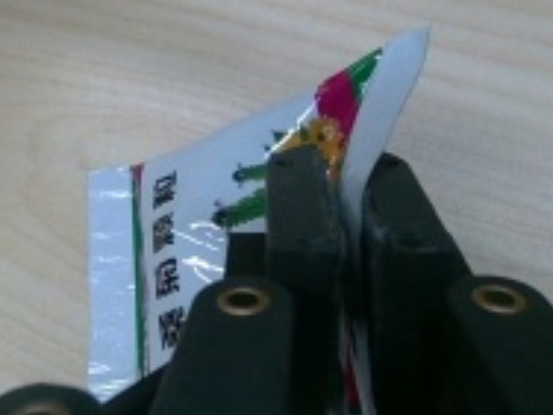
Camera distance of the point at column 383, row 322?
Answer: 76 mm
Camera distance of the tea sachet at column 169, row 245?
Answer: 110 mm
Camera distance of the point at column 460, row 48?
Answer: 146 mm
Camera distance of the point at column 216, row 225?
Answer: 103 mm
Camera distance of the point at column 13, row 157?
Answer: 147 mm
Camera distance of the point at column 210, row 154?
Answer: 115 mm
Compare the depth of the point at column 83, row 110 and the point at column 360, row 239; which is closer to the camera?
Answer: the point at column 360, row 239
